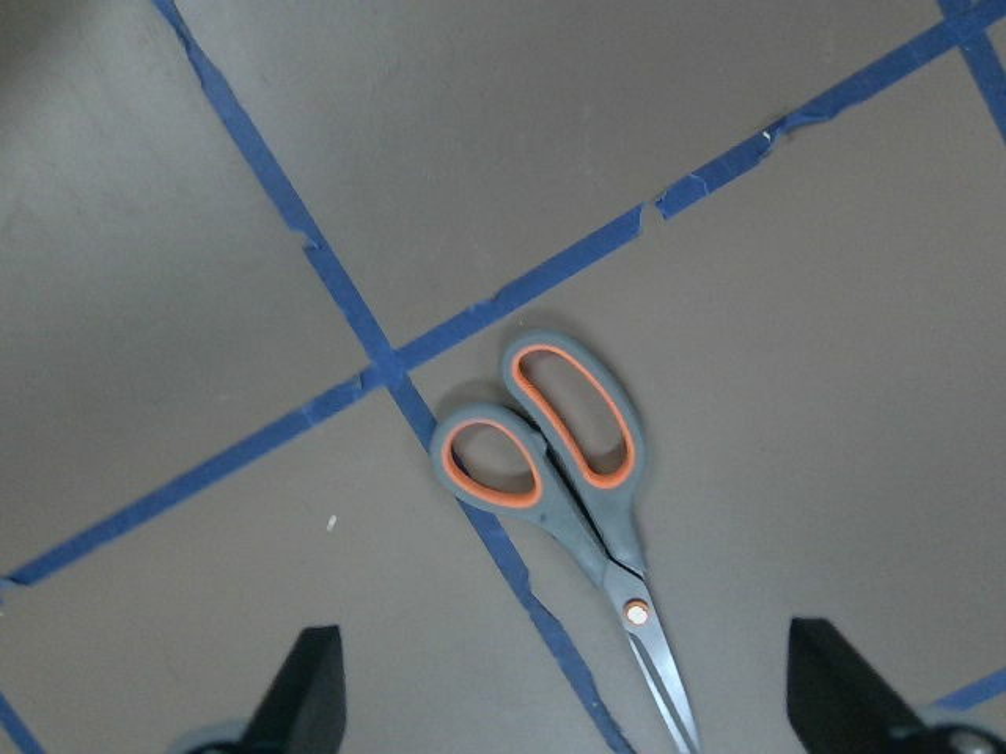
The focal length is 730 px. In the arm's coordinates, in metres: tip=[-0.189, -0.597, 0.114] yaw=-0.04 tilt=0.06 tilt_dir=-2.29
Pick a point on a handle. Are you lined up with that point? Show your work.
Handle: at (605, 494)
Where the gripper would land: (549, 484)
Error right in the picture ≈ 0.022 m
Error up in the picture ≈ -0.003 m
Picture right, in the arm's axes = (cos(yaw), sin(yaw)) = (cos(-0.04), sin(-0.04)) = (0.999, -0.040)
Picture up, in the arm's axes = (-sin(yaw), cos(yaw)) = (0.040, 0.999)
Move = error right × picture right + error up × picture up = 0.022 × (0.999, -0.040) + (-0.003) × (0.040, 0.999) = (0.022, -0.004) m
Goal = tip + move = (-0.189, -0.597) + (0.022, -0.004) = (-0.167, -0.601) m
Length of the move = √(0.022² + (-0.004)²) = 0.022 m
Lined up (within 0.02 m)? 0.022 ≥ 0.02, so no
